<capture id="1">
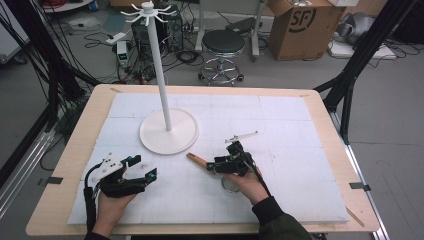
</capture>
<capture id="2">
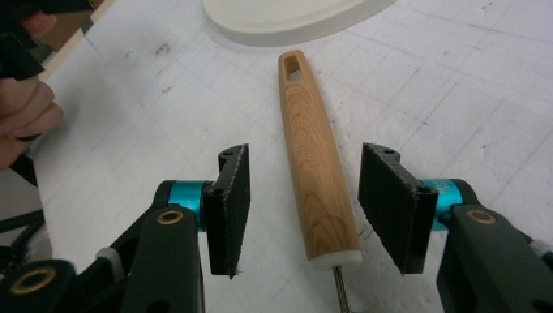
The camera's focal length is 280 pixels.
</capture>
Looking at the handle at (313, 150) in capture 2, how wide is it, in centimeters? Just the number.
2.3
